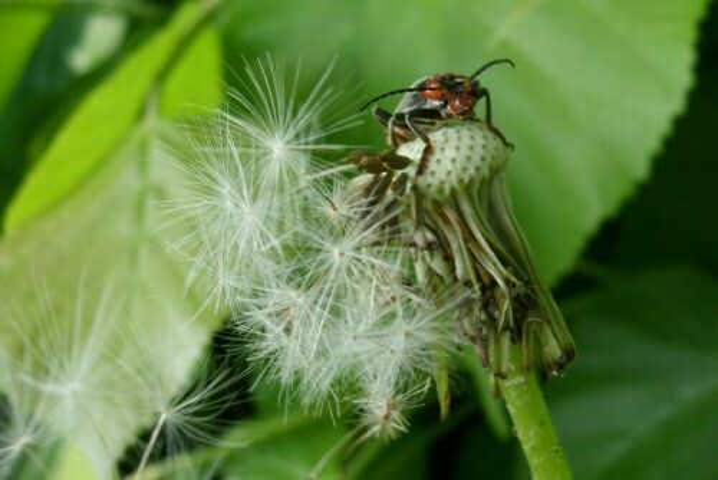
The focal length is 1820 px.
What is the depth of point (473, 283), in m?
0.160
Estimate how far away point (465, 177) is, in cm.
16.1
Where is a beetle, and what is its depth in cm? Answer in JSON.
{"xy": [435, 108], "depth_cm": 16.5}
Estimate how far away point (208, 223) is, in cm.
19.2
